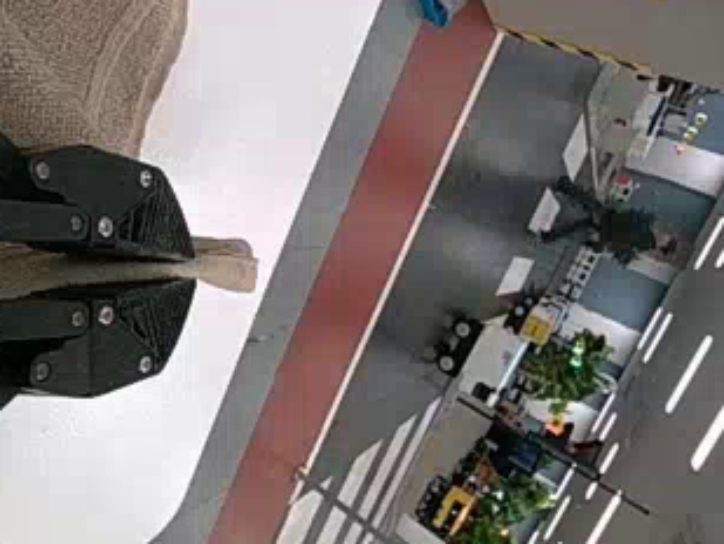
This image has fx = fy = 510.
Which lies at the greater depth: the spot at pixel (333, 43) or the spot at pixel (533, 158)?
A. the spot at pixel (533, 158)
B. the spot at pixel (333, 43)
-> A.
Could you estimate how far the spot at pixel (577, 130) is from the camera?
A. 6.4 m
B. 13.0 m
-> A.
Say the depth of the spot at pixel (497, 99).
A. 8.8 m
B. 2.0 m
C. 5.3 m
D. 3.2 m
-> D.
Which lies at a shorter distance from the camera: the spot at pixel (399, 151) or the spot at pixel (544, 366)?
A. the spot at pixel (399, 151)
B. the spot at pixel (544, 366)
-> A.
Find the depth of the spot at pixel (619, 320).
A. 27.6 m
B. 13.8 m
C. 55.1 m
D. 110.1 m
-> B.
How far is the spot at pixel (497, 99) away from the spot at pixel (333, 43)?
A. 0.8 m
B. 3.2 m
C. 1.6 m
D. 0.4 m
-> B.
